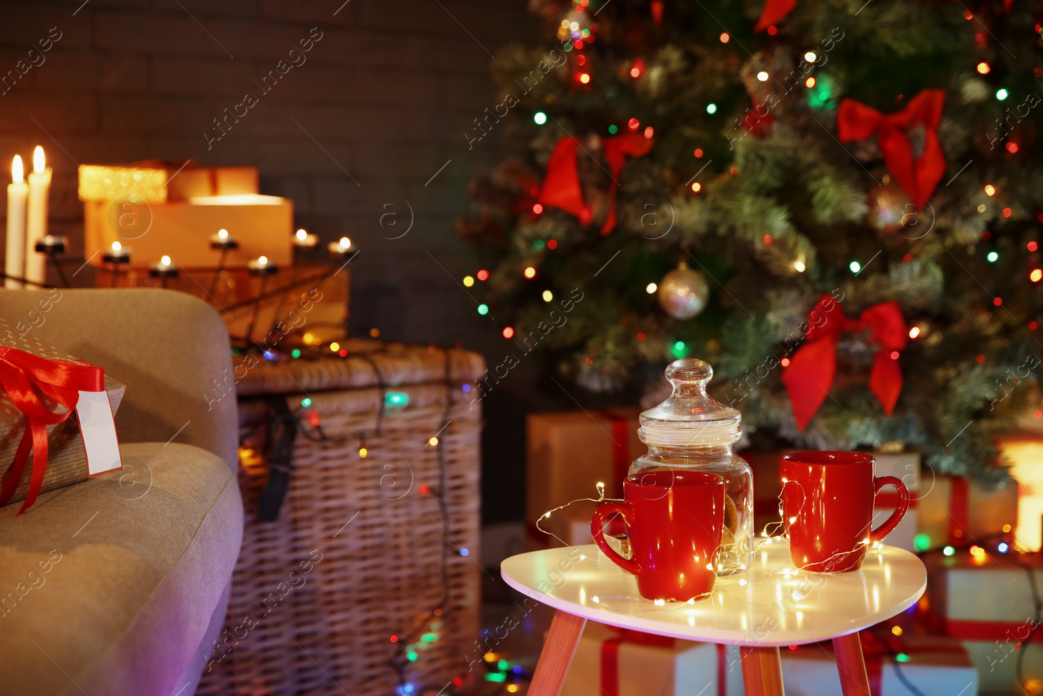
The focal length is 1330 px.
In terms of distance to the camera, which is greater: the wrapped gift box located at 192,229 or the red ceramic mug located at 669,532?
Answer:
It's the wrapped gift box.
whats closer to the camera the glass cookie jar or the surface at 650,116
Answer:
The nearer one is the glass cookie jar.
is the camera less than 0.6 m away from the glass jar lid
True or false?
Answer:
False
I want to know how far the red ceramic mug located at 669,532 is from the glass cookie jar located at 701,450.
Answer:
0.12 m or so.
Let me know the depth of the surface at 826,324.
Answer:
I'd say 1.69 m.
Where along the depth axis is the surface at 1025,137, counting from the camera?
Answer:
1.75 m, roughly.
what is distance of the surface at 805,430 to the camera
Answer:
1.70 m, roughly.
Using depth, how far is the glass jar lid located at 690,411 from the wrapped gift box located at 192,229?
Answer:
approx 0.83 m
